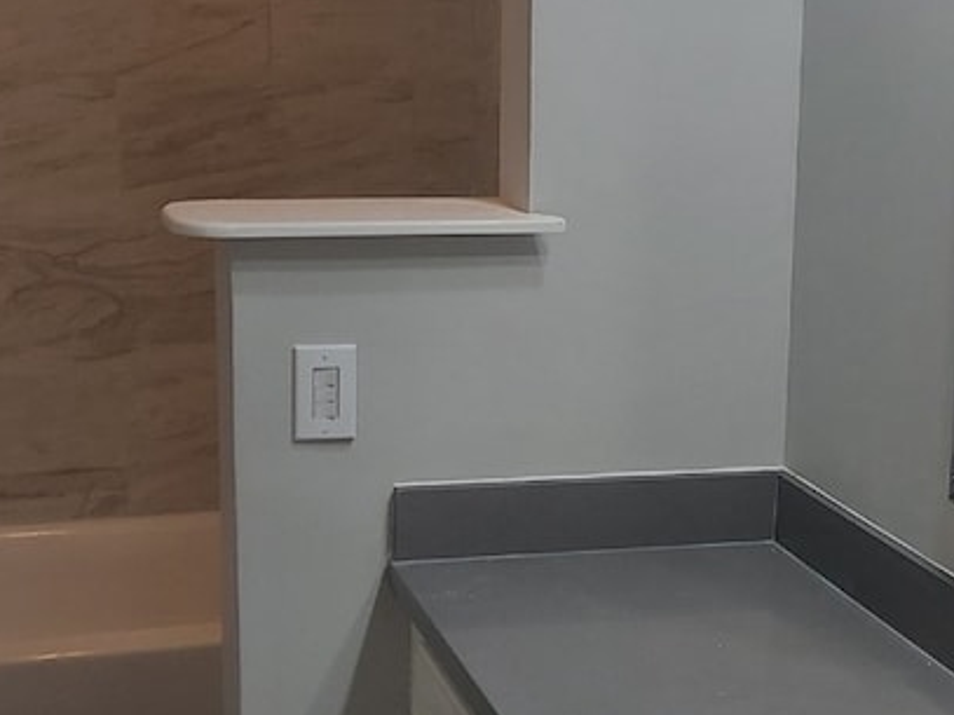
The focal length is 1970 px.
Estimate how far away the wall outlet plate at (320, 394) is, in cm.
245.9
